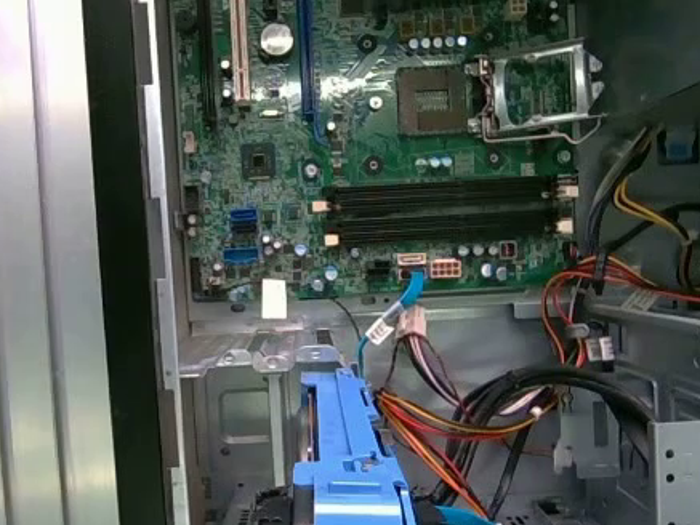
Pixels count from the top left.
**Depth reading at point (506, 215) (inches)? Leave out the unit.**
15.9

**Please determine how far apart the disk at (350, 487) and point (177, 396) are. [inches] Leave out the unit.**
5.5

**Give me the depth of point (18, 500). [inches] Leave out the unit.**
16.0

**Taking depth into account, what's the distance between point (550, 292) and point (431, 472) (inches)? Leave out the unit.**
5.5

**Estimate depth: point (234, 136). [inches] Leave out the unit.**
15.6

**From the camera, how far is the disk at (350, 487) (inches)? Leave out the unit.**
5.1

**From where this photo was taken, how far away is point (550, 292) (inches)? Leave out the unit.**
16.3

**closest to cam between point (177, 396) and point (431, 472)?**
point (177, 396)

